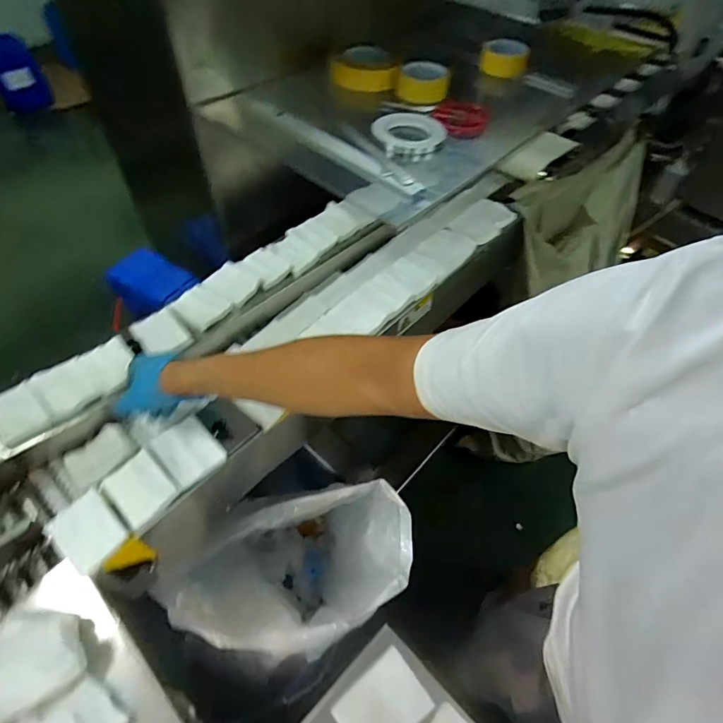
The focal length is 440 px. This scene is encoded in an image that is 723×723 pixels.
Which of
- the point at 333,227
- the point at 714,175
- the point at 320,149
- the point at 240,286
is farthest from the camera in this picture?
the point at 714,175

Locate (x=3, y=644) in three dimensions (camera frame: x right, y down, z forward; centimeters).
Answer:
(-37.2, 29.4, 45.7)

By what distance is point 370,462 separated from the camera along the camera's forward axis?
142.7 centimetres

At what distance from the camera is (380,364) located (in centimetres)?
43.6

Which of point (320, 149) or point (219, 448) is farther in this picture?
point (320, 149)

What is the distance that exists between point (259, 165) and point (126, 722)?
32.84 inches

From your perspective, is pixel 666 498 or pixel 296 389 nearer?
pixel 666 498

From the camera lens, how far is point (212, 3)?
0.746 metres

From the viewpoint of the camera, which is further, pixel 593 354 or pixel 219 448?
pixel 219 448

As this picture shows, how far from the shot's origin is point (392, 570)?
743 millimetres

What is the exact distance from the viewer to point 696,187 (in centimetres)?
160.8

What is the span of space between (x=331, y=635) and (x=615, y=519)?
53.2 centimetres

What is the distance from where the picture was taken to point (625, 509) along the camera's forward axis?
25.7 centimetres

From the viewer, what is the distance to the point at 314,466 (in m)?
1.398

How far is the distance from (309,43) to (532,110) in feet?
1.403

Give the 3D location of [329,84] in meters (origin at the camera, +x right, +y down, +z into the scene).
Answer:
(-0.055, -0.478, 0.759)

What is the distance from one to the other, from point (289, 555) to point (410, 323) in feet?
2.368

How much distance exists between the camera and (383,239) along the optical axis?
94.1 cm

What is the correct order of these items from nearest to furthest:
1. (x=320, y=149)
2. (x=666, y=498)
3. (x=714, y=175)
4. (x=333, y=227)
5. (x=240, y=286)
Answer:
(x=666, y=498) < (x=320, y=149) < (x=240, y=286) < (x=333, y=227) < (x=714, y=175)

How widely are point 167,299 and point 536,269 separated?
908 mm

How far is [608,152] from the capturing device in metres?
1.243

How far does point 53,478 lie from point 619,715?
29.14 inches

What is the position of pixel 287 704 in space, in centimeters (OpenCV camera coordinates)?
(-15.8, 73.6, 94.2)
